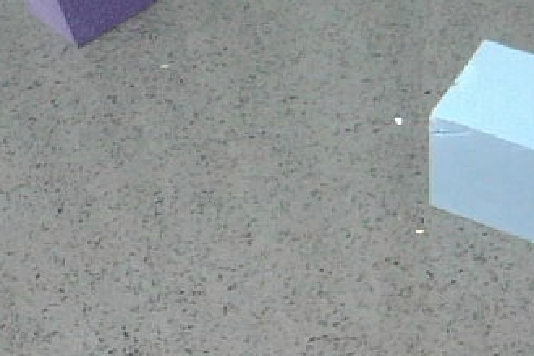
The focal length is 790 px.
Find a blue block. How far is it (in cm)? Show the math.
Position in the image: (510, 128)
Endpoints: (483, 223), (530, 54)
Span in the image = √((530 − 483)² + (223 − 54)²) = 175 px
Real span ≈ 8.2 cm
Depth = focal length × real span / span in the image = 790 × 8.2 / 175 = 37.0 cm
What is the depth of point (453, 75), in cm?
46.4
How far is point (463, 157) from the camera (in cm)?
36.9
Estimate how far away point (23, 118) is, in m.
0.463
